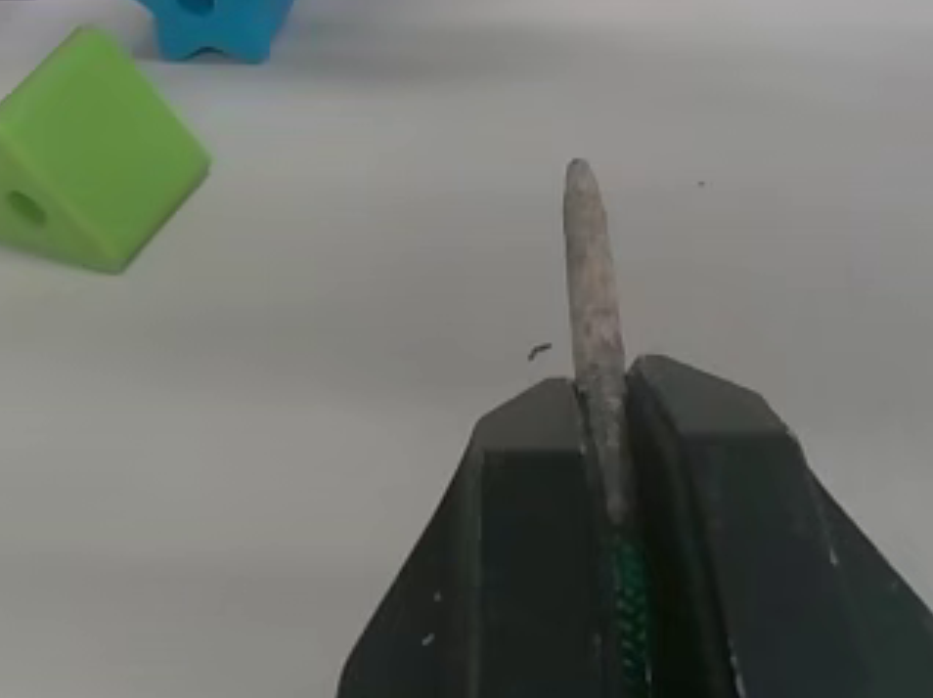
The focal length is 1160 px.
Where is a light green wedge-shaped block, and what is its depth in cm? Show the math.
Location: (83, 165)
Opposite edges: (4, 243), (156, 91)
Apparent size = sqrt((156 - 4)^2 + (243 - 91)^2) = 215 px
Real size: about 3.6 cm
Depth = focal length * real size / apparent size = 1160 * 3.6 / 215 = 19.4 cm
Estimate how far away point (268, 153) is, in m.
0.214
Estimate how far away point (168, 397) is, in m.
0.176
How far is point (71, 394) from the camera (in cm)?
17.8
